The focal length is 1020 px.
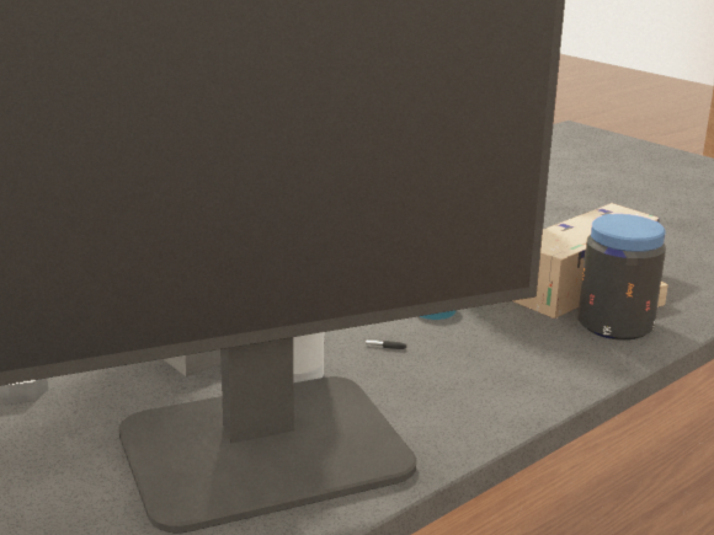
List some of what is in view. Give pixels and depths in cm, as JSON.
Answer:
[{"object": "jar", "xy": [622, 276], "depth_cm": 102.6}, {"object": "monitor", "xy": [209, 181], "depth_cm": 74.6}]

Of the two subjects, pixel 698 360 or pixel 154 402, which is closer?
pixel 154 402

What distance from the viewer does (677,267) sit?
124.3cm

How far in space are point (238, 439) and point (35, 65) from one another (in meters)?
0.348

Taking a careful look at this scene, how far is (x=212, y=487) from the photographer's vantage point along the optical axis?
79.4 cm

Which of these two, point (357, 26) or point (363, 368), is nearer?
point (357, 26)

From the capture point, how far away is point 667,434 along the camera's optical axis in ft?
7.518

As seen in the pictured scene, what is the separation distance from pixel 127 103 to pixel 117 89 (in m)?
0.012

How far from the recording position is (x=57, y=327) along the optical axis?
0.744m

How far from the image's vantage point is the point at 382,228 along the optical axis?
81.7cm

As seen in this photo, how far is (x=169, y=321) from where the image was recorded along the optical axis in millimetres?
776

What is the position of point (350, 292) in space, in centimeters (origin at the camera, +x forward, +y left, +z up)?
(82.8, 0.5, -2.0)

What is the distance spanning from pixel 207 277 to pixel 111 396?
0.740 ft

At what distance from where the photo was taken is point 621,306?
103.9cm

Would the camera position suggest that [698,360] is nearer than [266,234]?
No

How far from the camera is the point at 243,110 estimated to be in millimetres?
735

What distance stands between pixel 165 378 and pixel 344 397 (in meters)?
0.176

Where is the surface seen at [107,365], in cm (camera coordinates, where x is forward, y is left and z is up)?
(77.1, 18.7, -7.4)
